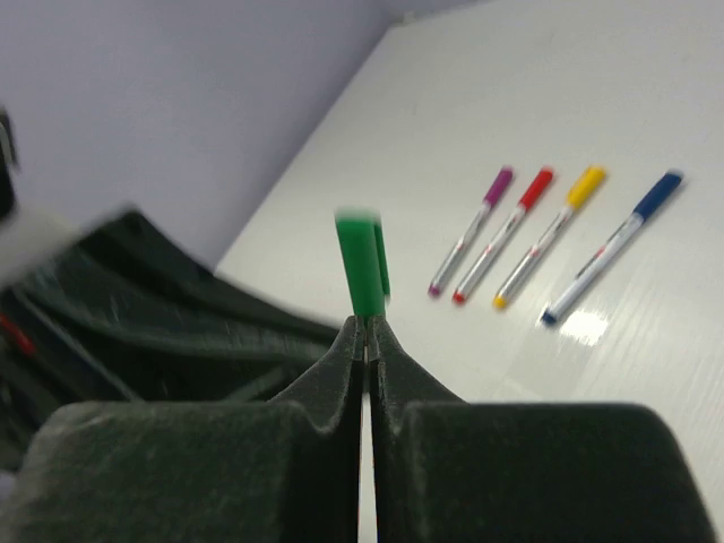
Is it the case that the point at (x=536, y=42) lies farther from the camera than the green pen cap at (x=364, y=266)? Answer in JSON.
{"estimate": true}

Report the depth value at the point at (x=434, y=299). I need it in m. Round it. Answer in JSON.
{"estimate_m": 0.40}

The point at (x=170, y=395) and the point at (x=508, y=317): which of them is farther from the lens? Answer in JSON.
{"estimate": "point at (x=508, y=317)"}

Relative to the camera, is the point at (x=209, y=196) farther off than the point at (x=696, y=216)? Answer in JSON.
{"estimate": true}

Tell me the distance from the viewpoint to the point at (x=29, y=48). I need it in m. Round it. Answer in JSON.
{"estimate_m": 0.55}

